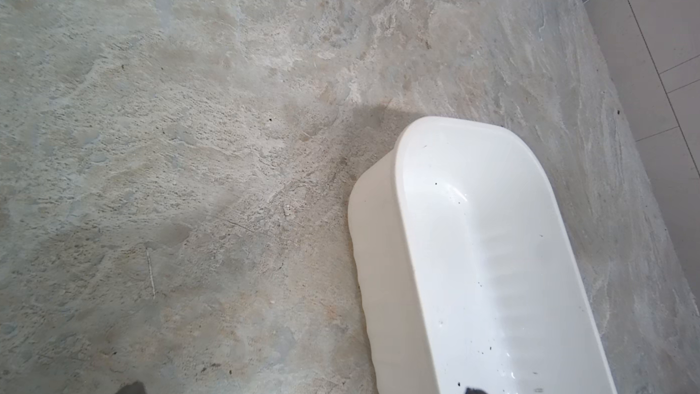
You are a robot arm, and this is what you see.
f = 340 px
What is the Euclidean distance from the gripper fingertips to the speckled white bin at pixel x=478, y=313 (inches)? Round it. 9
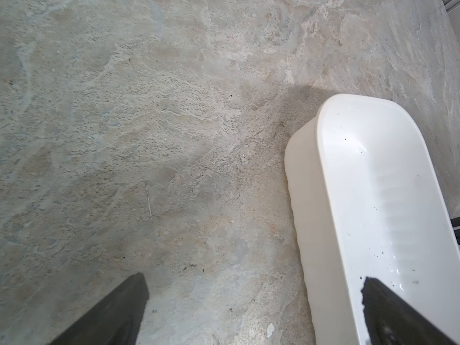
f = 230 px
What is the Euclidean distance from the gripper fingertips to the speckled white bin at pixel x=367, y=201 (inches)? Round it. 9
